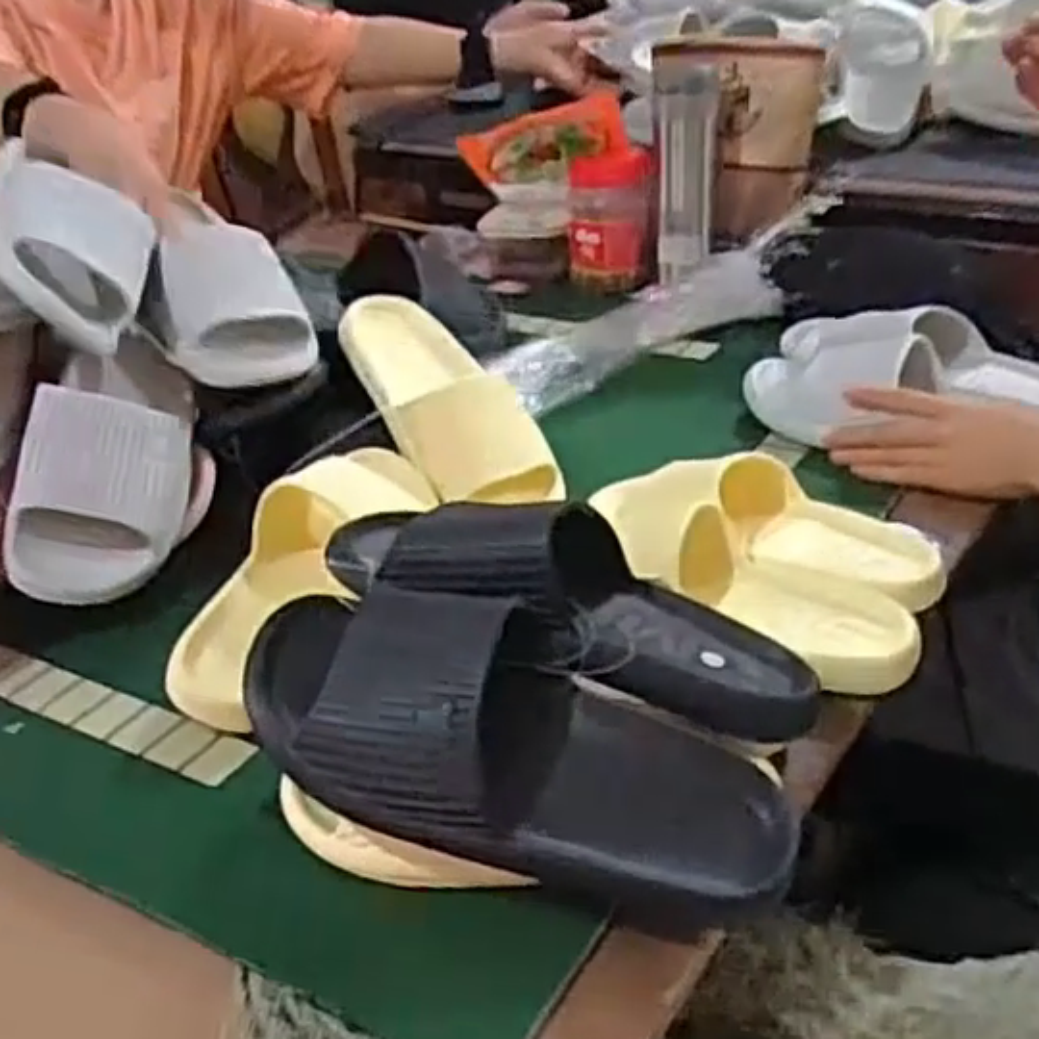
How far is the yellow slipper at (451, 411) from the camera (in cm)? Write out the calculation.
Opposite edges: (370, 296), (517, 502)
Actual size parallel to the image plane ≈ 19.5 cm
Size in the image = √((517 - 370)² + (502 - 296)²) = 253 px
Focal length ≈ 1200 px
Depth = focal length · actual size / size in the image = 1200 · 19.5 / 253 = 92.5 cm
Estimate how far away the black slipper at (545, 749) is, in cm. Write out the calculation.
Opposite edges: (249, 658), (796, 829)
Actual size parallel to the image plane ≈ 26.8 cm
Size in the image = √((796 - 249)² + (829 - 658)²) = 573 px
Depth = focal length · actual size / size in the image = 1200 · 26.8 / 573 = 56.1 cm
